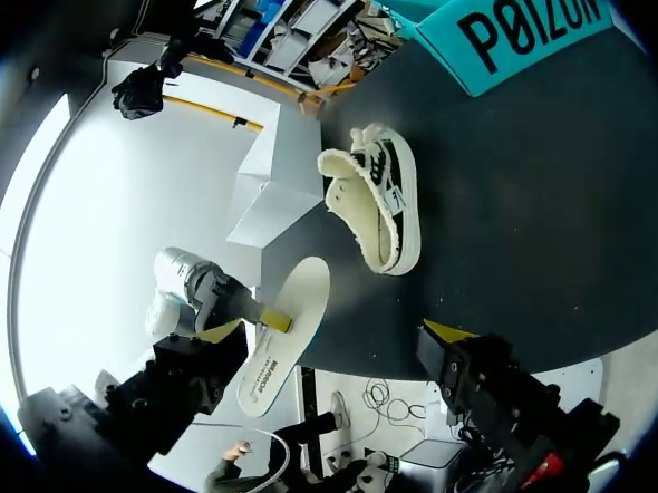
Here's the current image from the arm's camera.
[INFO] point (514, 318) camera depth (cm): 19
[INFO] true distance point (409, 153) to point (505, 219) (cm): 19
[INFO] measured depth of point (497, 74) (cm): 20
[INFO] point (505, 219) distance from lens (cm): 22
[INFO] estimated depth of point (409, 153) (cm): 34
